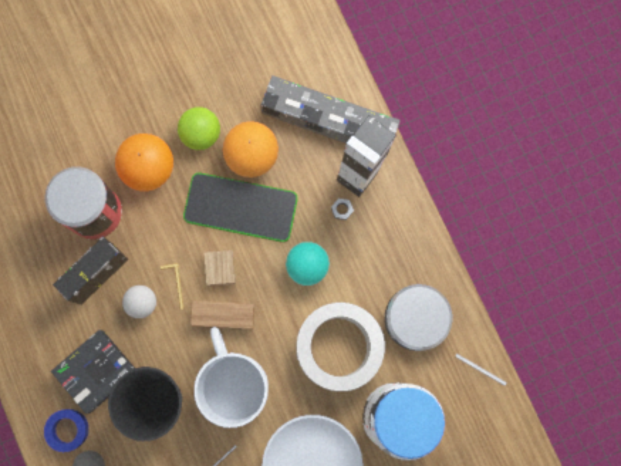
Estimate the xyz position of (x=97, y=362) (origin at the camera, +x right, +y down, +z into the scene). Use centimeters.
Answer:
(-27.1, 16.5, 104.6)

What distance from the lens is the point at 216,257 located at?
1.081 metres

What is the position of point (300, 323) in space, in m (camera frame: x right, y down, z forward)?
(-0.013, 0.119, 1.091)

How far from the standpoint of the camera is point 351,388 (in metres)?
1.032

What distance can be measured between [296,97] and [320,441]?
0.451 meters

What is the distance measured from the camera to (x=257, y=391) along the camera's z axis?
107.1cm

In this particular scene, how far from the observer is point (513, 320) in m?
1.711

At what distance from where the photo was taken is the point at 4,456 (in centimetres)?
163.2

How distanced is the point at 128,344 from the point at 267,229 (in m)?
0.237

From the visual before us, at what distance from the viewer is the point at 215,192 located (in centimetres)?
110.7

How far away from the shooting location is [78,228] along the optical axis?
3.299 feet

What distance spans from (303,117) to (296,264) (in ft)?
0.653

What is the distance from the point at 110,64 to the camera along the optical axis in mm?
1139

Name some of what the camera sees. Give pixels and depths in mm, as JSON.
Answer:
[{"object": "box", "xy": [364, 155], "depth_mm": 935}]
